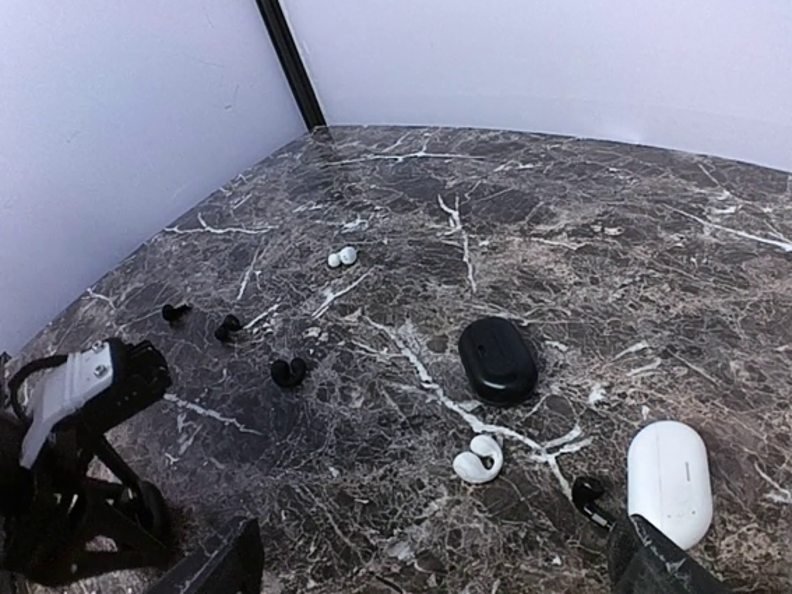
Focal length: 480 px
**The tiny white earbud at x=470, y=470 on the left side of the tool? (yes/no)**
no

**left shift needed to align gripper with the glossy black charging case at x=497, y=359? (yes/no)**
no

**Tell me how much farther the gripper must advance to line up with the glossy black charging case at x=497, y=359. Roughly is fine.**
about 17 cm

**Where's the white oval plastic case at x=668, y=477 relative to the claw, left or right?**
right

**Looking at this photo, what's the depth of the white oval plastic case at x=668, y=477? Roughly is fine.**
about 19 cm

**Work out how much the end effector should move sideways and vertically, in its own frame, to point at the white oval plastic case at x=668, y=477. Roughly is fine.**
right 10 cm and down 6 cm

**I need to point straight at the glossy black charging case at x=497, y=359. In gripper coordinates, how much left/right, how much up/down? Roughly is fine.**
right 4 cm and down 6 cm

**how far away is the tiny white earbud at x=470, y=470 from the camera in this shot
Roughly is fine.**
about 24 cm

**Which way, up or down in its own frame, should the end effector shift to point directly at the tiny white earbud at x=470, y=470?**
down

